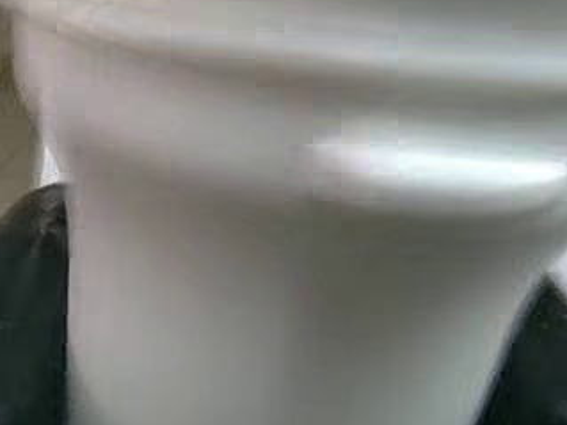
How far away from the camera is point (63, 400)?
0.193ft

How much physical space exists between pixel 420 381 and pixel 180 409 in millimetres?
18

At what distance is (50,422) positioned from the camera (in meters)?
0.056

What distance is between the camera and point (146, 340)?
0.056 meters

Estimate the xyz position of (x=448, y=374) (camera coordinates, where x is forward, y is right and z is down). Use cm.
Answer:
(5.8, 1.2, 1.2)

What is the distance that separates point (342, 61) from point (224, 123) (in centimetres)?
1.0

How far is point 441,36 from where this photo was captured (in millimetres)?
55

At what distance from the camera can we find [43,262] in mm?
61

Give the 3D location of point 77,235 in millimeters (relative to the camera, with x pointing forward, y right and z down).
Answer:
(58, -17, 2)

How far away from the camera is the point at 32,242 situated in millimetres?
62

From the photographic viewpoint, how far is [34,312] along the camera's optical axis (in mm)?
57

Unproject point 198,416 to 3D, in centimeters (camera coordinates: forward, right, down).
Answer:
(5.7, -0.7, 1.6)

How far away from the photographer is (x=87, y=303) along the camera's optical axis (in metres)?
0.058

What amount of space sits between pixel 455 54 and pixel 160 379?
0.109 ft

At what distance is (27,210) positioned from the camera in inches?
2.63
